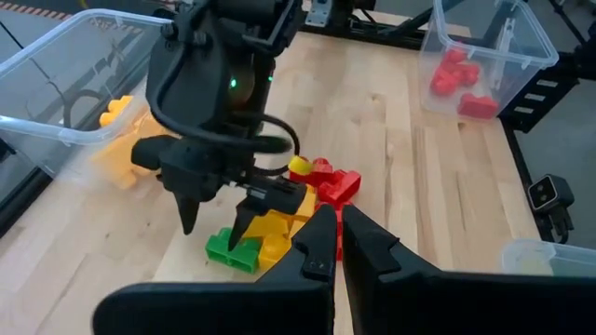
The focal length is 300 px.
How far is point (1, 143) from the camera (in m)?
0.411
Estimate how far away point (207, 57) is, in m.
0.211
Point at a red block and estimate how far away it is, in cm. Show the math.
Position in the image: (477, 107)
Opposite edges: (460, 103), (496, 110)
Size in the image = √((496 − 460)² + (110 − 103)²) = 37 px
Physical size ≈ 7.3 cm
Depth = focal length × physical size / size in the image = 300 × 7.3 / 37 = 59.2 cm
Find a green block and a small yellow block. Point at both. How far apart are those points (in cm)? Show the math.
Green block: at (240, 259), depth ≈ 35.8 cm
Small yellow block: at (276, 247), depth ≈ 35.0 cm
Gap in the image plane ≈ 4.6 cm
Depth gap = 35.8 − 35.0 = 0.8 cm
Distance = √(gap in the image plane² + depth gap²) = √(4.6² + 0.8²) = 4.7 cm
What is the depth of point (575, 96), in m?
2.281
